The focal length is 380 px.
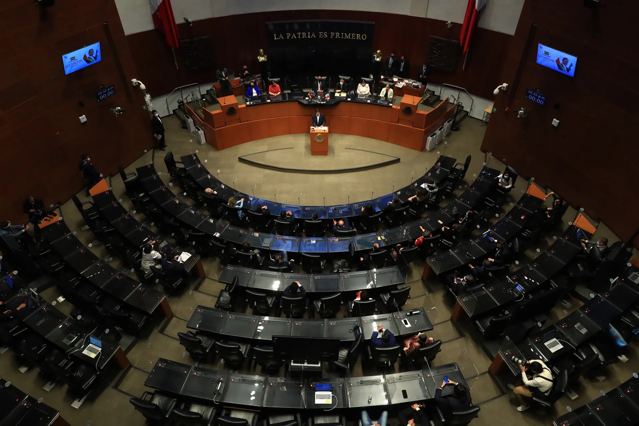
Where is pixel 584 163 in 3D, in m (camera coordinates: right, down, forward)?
(8.27, -1.54, 11.87)

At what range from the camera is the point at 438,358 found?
883 centimetres

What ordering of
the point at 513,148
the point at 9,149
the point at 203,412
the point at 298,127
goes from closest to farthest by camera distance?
the point at 203,412
the point at 9,149
the point at 513,148
the point at 298,127

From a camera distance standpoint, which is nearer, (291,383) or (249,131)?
(291,383)

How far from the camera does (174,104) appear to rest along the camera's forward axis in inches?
730

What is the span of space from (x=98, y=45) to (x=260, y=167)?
680 cm

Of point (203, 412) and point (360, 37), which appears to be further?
point (360, 37)

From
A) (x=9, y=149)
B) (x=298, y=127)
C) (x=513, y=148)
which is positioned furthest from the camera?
(x=298, y=127)

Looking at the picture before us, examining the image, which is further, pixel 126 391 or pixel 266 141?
pixel 266 141

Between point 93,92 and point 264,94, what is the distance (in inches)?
264

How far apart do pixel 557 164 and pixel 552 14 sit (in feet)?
15.3

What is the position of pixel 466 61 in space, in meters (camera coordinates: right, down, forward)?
(6.61, -6.82, 17.12)

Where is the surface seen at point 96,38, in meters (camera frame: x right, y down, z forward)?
(-7.44, -5.83, 12.66)

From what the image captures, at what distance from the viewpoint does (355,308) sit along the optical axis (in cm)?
930

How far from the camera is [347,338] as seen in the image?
8.25 metres

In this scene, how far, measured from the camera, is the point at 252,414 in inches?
285

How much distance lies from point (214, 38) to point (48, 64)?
27.0ft

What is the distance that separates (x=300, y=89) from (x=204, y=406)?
15020 mm

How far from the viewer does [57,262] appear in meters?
10.2

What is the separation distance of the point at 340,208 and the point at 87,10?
33.7ft

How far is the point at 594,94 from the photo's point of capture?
1108 centimetres

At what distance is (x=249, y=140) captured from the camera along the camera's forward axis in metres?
16.7

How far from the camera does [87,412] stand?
791cm
